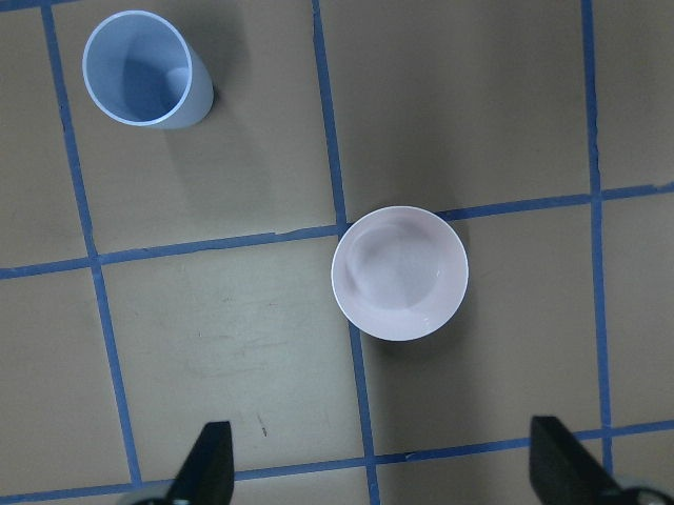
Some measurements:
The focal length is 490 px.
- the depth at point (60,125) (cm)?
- approximately 45.2cm
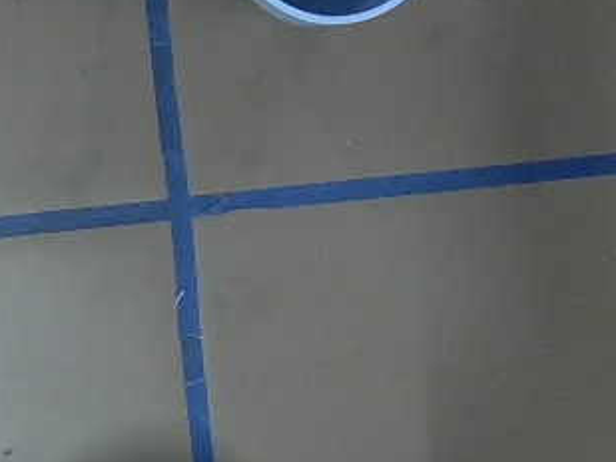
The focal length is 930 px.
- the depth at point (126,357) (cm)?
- approximately 43.6cm
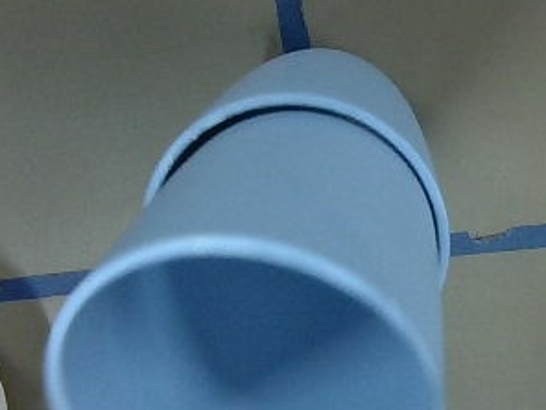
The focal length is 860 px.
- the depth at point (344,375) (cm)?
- approximately 22.5cm
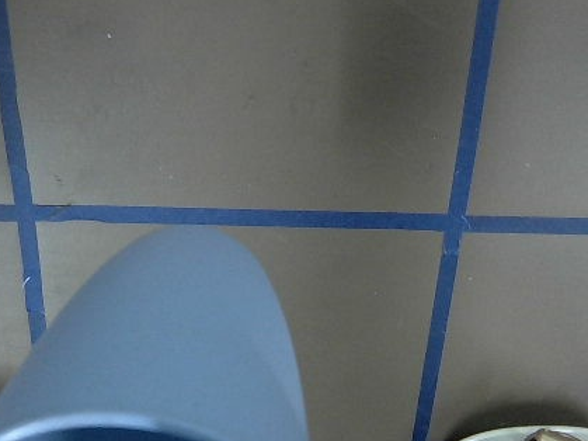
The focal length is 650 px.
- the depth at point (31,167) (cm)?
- approximately 34.2cm
